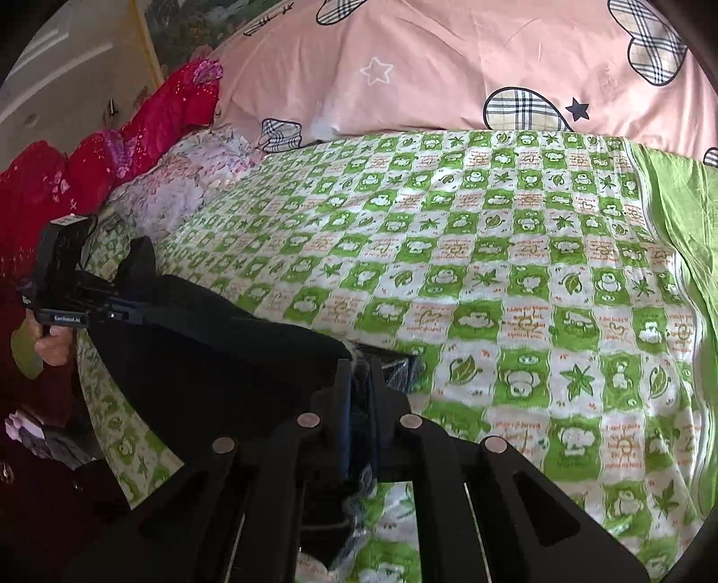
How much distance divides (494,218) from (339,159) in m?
0.32

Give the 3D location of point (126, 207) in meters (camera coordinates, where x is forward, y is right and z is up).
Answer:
(0.531, -0.626, 0.241)

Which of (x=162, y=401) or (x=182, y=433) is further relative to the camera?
(x=162, y=401)

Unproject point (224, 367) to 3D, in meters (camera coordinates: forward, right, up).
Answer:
(0.218, -0.116, -0.063)

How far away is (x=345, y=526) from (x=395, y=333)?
0.489 feet

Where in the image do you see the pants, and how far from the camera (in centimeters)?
[215, 358], 22.4 centimeters

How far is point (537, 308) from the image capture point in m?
0.18

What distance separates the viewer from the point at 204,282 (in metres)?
0.37

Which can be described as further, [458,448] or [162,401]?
[162,401]

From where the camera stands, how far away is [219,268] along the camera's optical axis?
15.21 inches

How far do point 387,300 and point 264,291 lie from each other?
5.89 inches

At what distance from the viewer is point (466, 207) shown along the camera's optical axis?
12.31 inches

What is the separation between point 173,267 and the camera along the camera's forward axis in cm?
45.1

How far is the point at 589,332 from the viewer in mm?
149

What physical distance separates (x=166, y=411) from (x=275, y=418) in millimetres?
139

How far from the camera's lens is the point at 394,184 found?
1.264ft

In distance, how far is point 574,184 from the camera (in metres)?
0.26

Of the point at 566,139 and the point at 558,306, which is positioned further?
the point at 566,139
